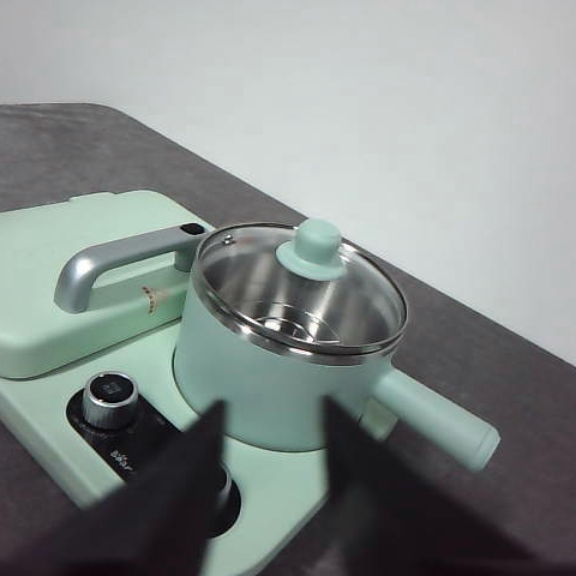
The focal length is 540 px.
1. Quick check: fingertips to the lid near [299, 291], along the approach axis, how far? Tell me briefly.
25.5 centimetres along the approach axis.
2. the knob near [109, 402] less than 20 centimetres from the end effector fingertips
no
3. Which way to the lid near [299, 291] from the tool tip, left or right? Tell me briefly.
Should be right.
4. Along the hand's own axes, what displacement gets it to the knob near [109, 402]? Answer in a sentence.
It's 10.1 centimetres to the left, 11.6 centimetres down and 18.3 centimetres forward.
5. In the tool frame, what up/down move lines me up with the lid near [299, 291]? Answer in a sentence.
The TCP, moving up or down in the gripper frame to center on the lid near [299, 291], needs to go 7.1 centimetres down.
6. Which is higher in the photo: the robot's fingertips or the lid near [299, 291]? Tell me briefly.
The lid near [299, 291] is higher in the photo.
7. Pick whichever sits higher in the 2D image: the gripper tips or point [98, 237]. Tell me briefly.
In the 2D image, point [98, 237] appears higher than the gripper tips.
